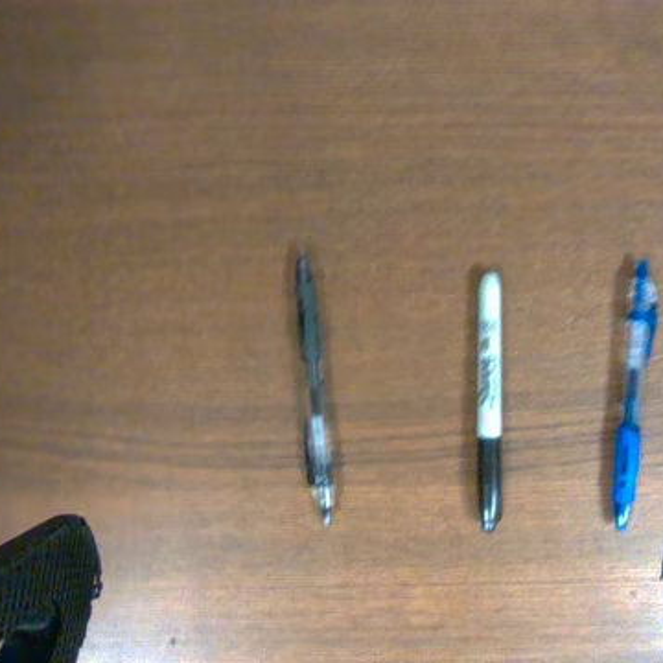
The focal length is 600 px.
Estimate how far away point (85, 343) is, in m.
0.329
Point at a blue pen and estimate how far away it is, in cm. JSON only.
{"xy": [645, 295], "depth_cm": 31.8}
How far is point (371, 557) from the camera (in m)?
0.324
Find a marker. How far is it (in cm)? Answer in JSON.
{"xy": [488, 422], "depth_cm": 31.4}
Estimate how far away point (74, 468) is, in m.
0.328
